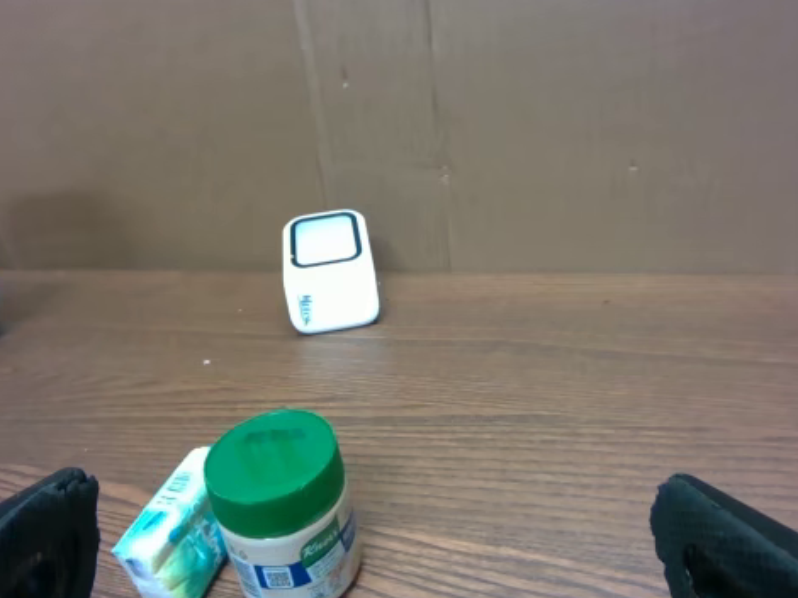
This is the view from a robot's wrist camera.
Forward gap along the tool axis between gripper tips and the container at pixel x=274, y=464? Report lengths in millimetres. 132
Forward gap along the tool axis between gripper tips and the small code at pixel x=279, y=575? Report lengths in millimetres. 108
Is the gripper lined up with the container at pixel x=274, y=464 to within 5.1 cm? nope
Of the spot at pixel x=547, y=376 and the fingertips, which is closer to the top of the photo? the spot at pixel x=547, y=376
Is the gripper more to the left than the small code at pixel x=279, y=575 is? nope
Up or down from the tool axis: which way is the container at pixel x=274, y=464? down
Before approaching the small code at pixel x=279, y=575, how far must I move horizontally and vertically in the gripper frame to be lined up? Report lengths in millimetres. left 54; down 154
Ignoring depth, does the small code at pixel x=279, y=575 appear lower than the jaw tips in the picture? yep
